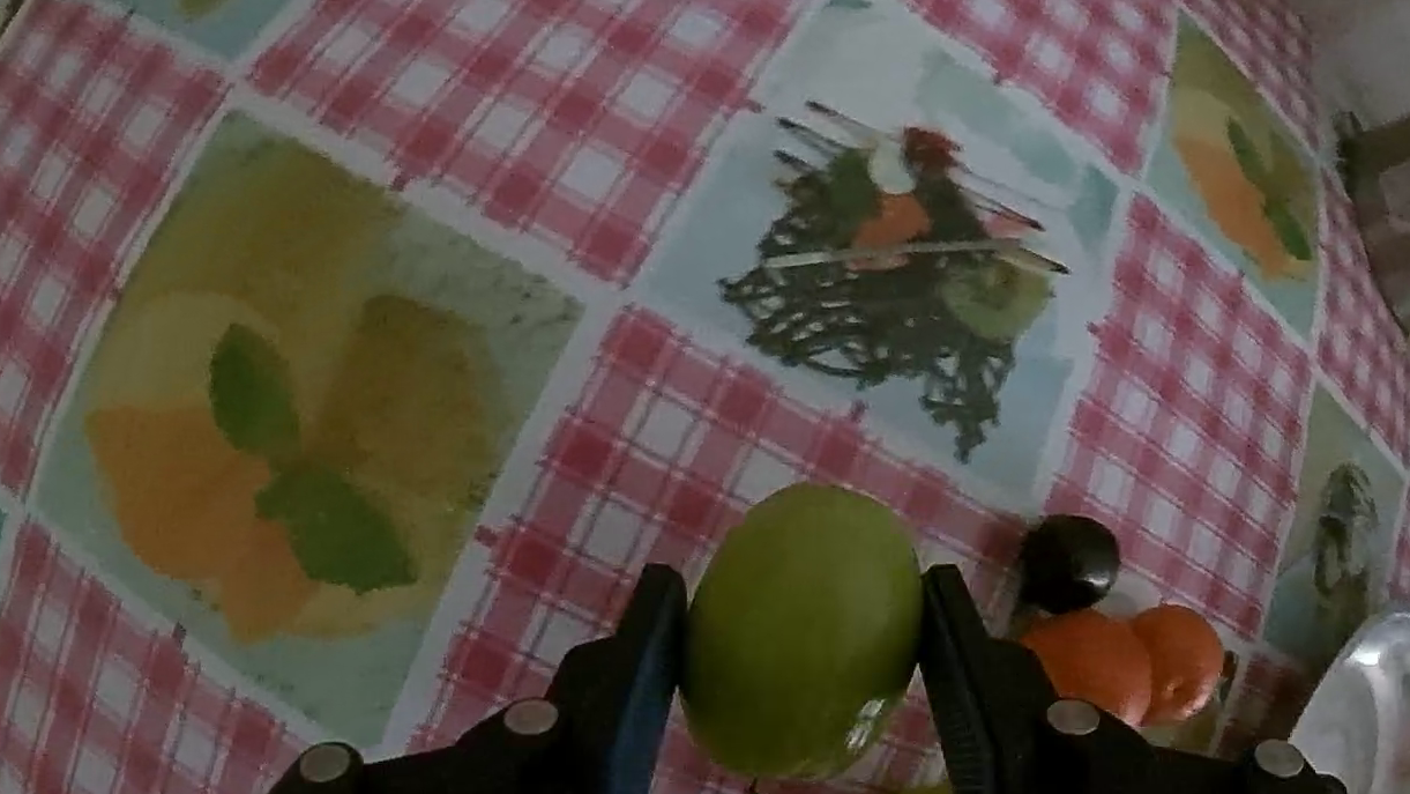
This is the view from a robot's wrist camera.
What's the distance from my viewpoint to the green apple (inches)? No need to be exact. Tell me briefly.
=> The depth is 4 inches.
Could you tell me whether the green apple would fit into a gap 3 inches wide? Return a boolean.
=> True
